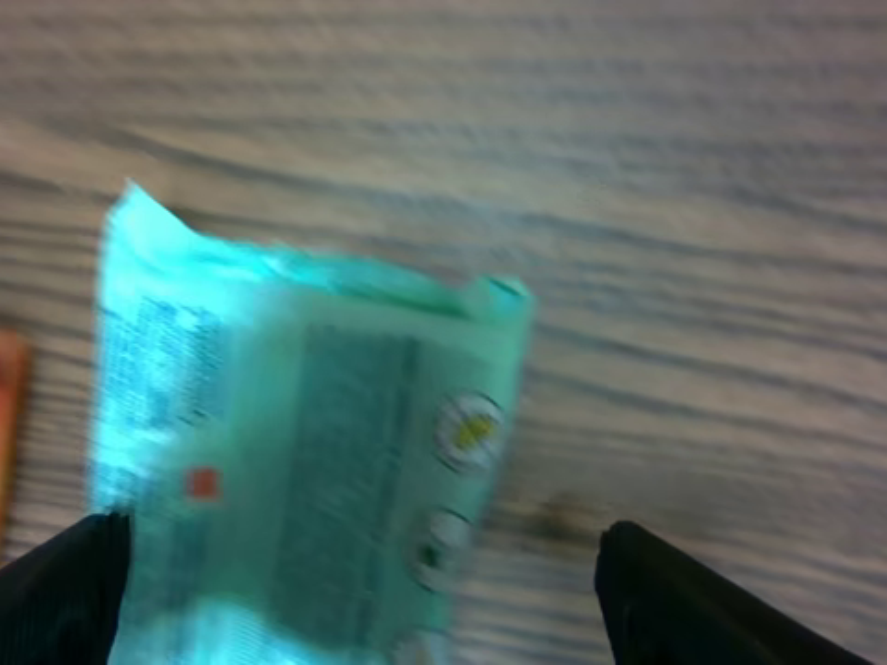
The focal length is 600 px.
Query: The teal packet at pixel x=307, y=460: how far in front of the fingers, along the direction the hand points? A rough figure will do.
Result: 0.01 m
